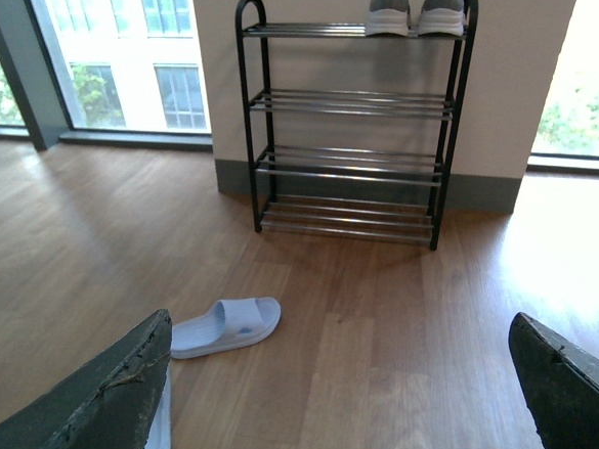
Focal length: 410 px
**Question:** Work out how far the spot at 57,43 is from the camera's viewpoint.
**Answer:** approx. 1561 mm

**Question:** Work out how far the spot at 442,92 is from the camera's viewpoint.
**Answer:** approx. 1019 mm

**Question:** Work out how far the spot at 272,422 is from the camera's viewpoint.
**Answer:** approx. 649 mm

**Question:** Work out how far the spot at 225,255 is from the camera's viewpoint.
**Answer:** approx. 1028 mm

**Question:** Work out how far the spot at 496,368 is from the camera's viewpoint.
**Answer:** approx. 717 mm

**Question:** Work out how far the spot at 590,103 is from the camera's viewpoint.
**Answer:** approx. 1275 mm

